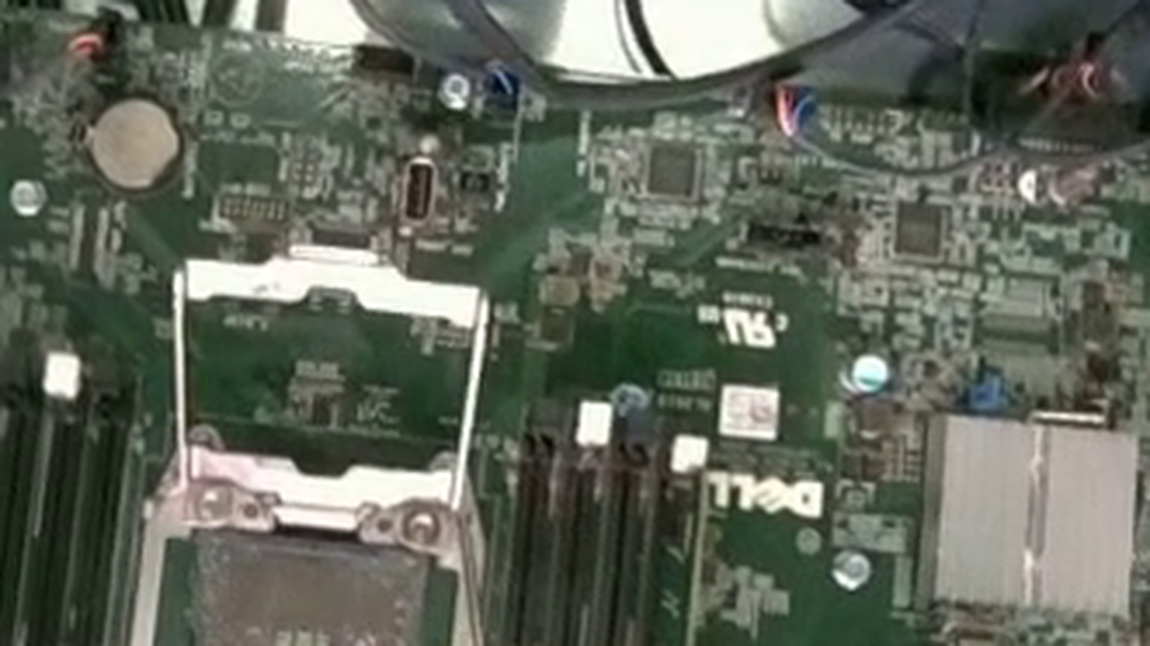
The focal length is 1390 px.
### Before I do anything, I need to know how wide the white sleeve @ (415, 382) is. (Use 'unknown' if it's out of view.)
unknown

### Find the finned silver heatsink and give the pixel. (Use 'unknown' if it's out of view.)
(1030, 512)

